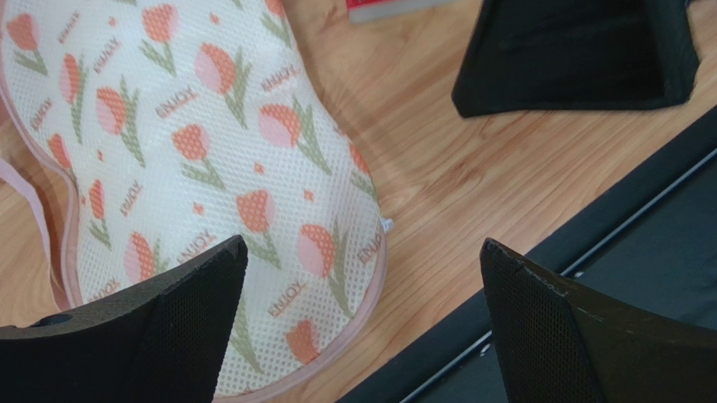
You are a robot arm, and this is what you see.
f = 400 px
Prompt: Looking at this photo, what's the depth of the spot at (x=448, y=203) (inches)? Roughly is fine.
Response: 10 inches

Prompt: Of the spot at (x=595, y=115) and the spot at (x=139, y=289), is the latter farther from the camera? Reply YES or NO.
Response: NO

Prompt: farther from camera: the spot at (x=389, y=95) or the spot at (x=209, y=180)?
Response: The spot at (x=389, y=95)

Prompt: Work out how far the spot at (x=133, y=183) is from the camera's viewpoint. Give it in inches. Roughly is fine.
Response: 8 inches

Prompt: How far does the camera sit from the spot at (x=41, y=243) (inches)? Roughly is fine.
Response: 11 inches

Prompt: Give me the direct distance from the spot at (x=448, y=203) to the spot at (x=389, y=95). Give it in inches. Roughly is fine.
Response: 3 inches

